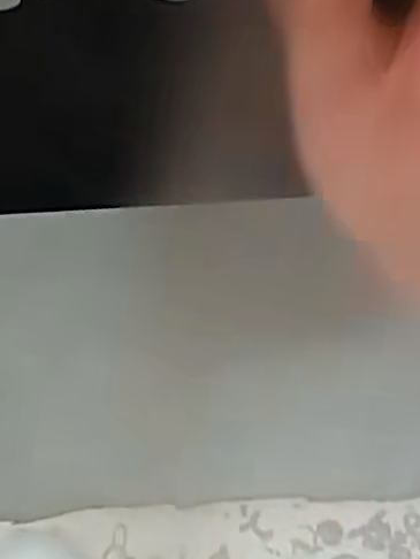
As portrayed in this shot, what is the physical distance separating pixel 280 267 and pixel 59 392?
0.101 metres

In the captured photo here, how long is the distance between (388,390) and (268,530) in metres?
0.071

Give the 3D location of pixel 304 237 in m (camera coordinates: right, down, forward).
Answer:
(0.037, -0.016, 0.287)

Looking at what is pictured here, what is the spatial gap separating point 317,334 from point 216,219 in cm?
6.2

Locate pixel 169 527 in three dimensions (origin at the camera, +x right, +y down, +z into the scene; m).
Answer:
(-0.015, 0.090, 0.246)

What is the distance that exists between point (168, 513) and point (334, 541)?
0.060m

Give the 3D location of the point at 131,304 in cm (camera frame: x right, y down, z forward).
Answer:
(-3.2, 1.0, 28.2)

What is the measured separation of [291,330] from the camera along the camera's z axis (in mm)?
279

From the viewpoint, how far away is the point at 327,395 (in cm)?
27.1

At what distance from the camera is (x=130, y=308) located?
0.922 ft

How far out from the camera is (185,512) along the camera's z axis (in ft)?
0.816

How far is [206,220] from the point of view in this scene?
290 millimetres

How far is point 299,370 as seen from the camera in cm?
27.5

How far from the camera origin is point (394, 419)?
0.881 ft

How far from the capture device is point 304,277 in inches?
11.16

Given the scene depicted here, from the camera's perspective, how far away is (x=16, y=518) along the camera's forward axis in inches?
9.50
